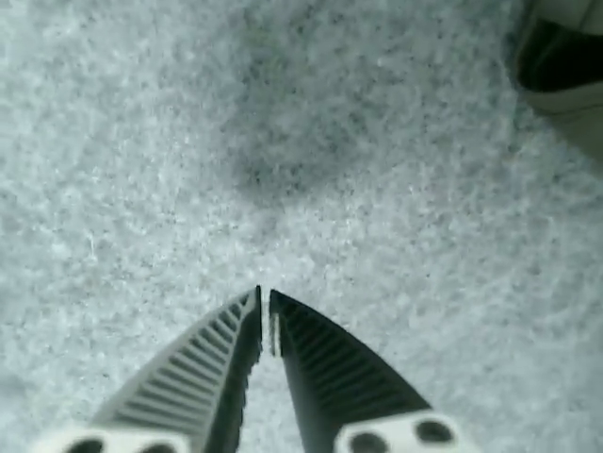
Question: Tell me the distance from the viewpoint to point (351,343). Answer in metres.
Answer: The estimated depth of point (351,343) from the camera is 0.10 m.

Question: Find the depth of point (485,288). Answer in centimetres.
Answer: Seen from the camera, point (485,288) lies at a depth of 19 cm.

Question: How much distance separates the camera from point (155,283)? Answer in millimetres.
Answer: Looking through the camera, point (155,283) is about 180 mm away.

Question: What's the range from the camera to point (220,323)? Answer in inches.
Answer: In this image, the depth of point (220,323) is roughly 4 in.

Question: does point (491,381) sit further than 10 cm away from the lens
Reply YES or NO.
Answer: YES

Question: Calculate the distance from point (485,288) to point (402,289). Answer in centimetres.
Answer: The estimated distance from point (402,289) to point (485,288) is 4 cm.

